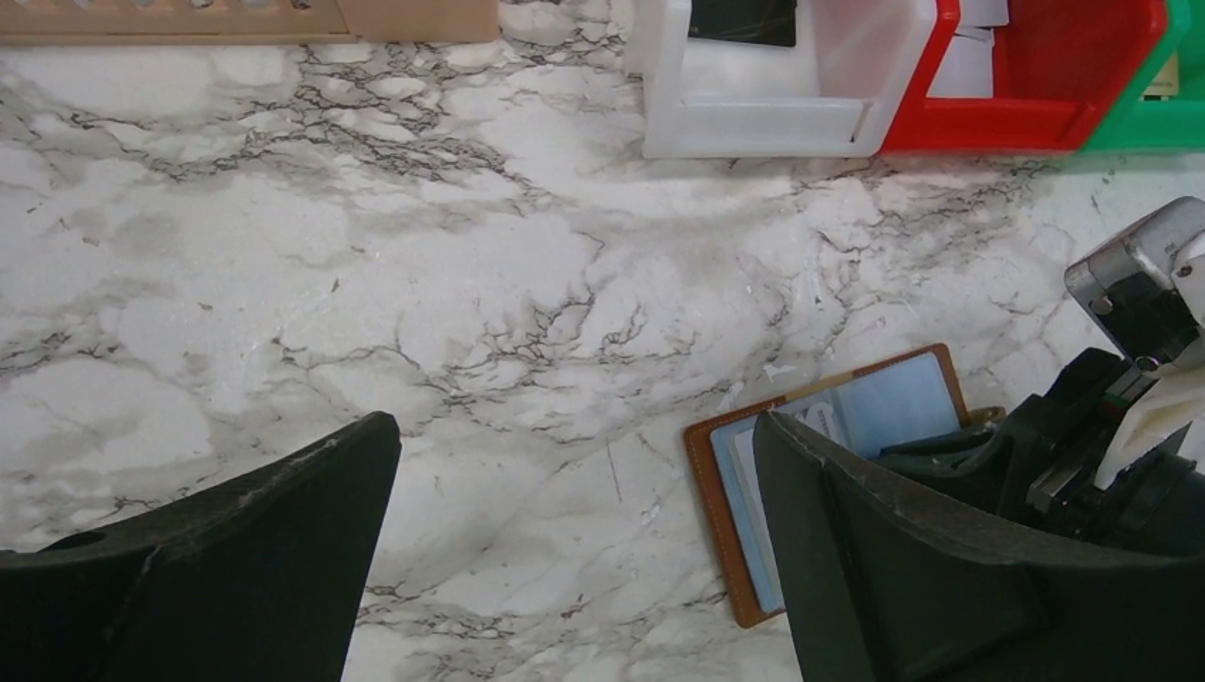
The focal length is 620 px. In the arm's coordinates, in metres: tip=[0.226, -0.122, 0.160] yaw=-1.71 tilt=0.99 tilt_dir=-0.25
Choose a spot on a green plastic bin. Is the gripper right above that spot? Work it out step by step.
Green plastic bin: pixel (1153, 127)
Going straight down, the gripper lands at: (535, 419)
Error right in the image ≈ 0.324 m
Error up in the image ≈ 0.155 m
Image right, in the arm's axes = (cos(yaw), sin(yaw)) = (cos(-1.71), sin(-1.71)) = (-0.139, -0.990)
Image up, in the arm's axes = (-sin(yaw), cos(yaw)) = (0.990, -0.139)
Move = error right × image right + error up × image up = 0.324 × (-0.139, -0.990) + 0.155 × (0.990, -0.139) = (0.108, -0.342) m
New position = tip + move = (0.226, -0.122) + (0.108, -0.342) = (0.334, -0.464) m
Distance to move = √(0.108² + (-0.342)²) = 0.359 m
Lined up (within 0.02 m)? 0.359 ≥ 0.02, so no
